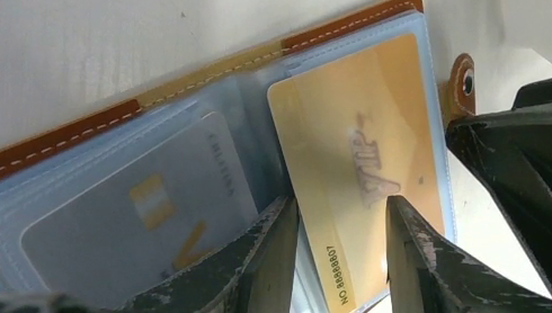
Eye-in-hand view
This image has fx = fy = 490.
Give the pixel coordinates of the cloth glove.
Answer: I can't tell, because I don't see any cloth glove.
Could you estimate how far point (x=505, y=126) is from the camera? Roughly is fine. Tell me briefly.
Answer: 15 centimetres.
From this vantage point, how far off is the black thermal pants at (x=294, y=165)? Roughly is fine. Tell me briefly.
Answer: I can't spot any black thermal pants.
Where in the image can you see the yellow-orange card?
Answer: (x=361, y=161)
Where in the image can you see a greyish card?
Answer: (x=141, y=216)
